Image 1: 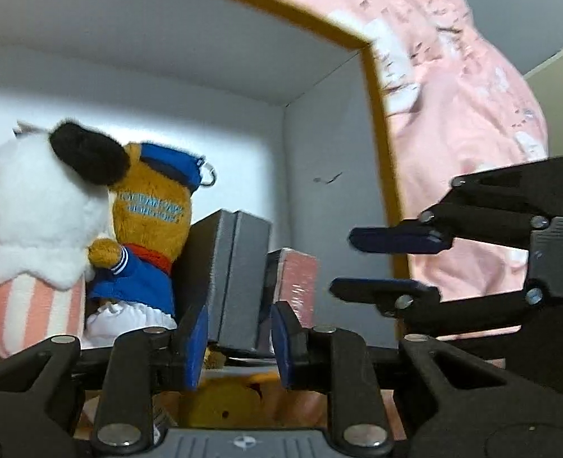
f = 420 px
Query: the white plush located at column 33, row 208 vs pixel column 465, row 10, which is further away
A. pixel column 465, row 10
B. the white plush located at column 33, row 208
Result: A.
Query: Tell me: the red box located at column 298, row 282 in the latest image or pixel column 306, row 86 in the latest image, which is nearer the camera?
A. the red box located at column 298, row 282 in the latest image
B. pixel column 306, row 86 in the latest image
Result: A.
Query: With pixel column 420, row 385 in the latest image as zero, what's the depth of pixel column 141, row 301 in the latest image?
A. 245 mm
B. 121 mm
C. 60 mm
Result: B.
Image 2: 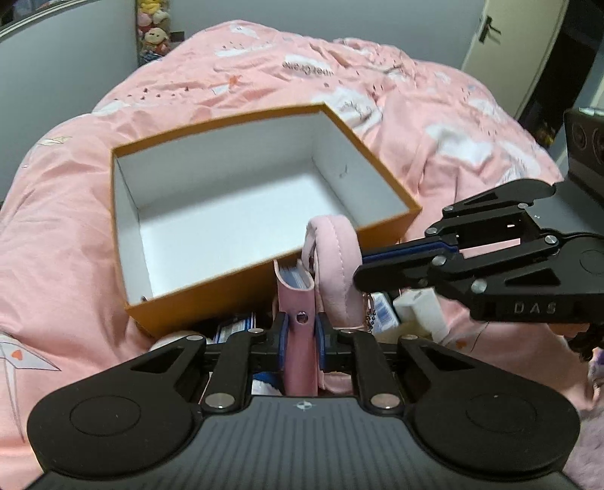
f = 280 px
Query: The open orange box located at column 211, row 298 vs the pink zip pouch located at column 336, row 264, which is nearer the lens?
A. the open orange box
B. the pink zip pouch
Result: B.
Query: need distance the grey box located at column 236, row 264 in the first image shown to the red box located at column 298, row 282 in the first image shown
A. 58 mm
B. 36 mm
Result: B.
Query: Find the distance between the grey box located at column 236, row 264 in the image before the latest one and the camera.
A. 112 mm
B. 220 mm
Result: B.
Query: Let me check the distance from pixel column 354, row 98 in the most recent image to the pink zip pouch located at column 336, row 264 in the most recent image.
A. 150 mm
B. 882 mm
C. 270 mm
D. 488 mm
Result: D.
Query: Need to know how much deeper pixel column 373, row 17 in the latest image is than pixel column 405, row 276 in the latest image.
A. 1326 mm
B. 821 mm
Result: A.
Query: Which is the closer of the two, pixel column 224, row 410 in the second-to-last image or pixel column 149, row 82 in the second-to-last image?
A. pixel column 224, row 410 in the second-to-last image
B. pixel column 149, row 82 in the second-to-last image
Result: A.
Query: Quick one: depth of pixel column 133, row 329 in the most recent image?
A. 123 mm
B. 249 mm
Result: B.
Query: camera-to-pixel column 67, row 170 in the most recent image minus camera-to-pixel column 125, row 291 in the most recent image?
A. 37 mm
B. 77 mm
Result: B.
